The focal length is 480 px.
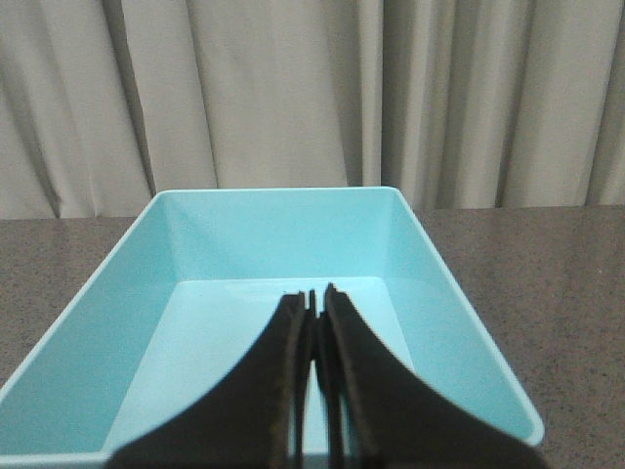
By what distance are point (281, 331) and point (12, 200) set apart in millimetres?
710

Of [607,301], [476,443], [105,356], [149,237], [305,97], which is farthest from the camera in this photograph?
[305,97]

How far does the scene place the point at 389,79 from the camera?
2.177 ft

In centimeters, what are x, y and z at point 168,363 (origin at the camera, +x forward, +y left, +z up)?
(38.9, 11.7, -12.2)

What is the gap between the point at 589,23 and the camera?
61.9cm

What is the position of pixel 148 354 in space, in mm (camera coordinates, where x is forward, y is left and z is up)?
(400, 137, -117)

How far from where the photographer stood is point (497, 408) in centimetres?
23.8

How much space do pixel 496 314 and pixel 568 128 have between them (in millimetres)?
351

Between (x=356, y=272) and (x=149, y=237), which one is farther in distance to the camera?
(x=356, y=272)

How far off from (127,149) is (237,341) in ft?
1.153

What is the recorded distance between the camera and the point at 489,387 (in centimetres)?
24.8

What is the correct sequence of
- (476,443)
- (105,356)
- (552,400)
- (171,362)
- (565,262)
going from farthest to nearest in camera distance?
(565,262) → (171,362) → (552,400) → (105,356) → (476,443)

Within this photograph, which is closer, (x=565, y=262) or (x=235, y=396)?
(x=235, y=396)

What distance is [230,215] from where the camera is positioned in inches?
19.22

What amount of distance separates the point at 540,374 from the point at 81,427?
1.088 ft

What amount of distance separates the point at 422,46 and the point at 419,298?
38.2cm

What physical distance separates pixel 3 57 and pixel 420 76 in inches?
21.03

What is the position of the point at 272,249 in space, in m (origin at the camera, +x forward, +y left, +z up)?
(0.503, 0.043, -0.039)

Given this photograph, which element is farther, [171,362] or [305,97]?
[305,97]

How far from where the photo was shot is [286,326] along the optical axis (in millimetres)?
101

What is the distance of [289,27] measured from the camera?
60.6cm

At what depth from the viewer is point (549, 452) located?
31.4 cm

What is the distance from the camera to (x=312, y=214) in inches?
19.33
